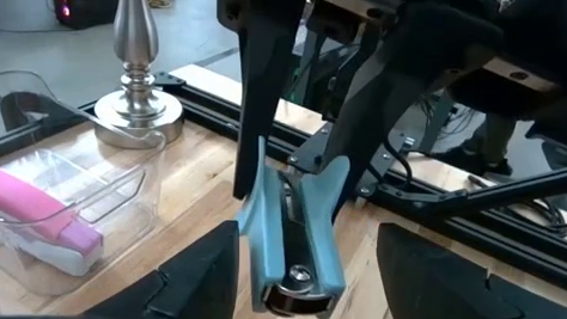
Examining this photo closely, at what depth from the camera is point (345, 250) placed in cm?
45.5

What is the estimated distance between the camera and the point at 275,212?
0.345ft

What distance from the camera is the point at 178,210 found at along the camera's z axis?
0.463 m

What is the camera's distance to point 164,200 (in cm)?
47.3

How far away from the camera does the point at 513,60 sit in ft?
0.463

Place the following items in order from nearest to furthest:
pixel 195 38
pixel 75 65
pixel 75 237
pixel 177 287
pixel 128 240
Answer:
pixel 177 287 → pixel 75 237 → pixel 128 240 → pixel 75 65 → pixel 195 38

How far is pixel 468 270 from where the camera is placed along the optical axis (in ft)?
0.248

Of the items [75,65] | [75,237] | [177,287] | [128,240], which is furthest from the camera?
[75,65]

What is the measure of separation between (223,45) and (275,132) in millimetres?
3136

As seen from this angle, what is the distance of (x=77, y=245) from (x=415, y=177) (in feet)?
1.513

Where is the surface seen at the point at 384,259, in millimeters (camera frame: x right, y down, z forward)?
(26, 26, 100)

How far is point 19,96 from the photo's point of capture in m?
0.500

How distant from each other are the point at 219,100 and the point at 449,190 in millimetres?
402

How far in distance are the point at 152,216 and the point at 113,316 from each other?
40.9 centimetres

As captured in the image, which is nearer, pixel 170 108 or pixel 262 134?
pixel 262 134

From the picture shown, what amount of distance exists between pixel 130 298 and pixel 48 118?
1.891ft

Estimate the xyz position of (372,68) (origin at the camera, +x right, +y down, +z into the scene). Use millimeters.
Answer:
(32, -32, 140)

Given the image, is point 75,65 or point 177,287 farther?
point 75,65

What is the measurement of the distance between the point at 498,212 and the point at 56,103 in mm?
636

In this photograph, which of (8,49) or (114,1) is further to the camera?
(114,1)

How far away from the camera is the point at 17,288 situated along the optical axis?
13.56 inches

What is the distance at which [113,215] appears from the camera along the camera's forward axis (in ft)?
1.346

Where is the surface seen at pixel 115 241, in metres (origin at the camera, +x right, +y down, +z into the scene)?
(-0.180, 0.088, 0.405)
